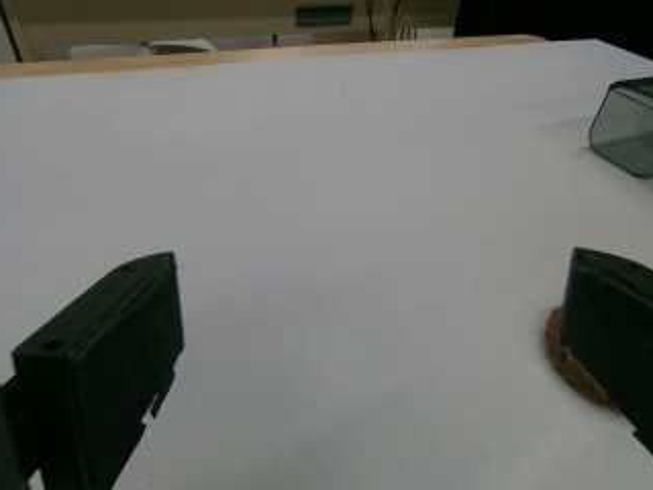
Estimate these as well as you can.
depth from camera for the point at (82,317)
~0.066 meters
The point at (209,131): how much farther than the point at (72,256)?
~0.101 meters
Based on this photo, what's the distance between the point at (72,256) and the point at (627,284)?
~0.208 meters
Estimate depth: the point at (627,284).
~0.078 meters
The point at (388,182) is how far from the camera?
~0.272 meters
